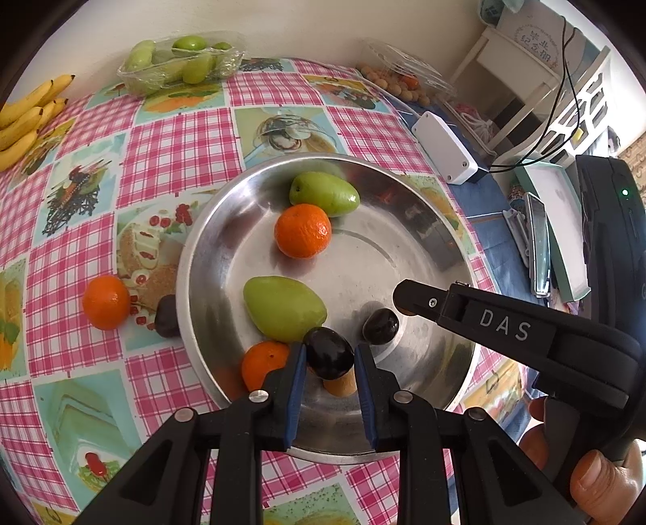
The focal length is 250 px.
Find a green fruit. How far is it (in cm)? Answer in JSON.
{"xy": [324, 194], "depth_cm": 17.9}
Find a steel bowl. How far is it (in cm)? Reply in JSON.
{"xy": [194, 258], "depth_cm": 13.5}
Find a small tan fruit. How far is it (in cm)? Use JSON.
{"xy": [340, 385], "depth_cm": 14.9}
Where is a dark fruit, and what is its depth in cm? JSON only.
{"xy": [166, 316], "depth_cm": 12.9}
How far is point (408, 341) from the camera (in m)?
0.197
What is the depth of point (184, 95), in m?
0.211
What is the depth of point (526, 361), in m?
0.056
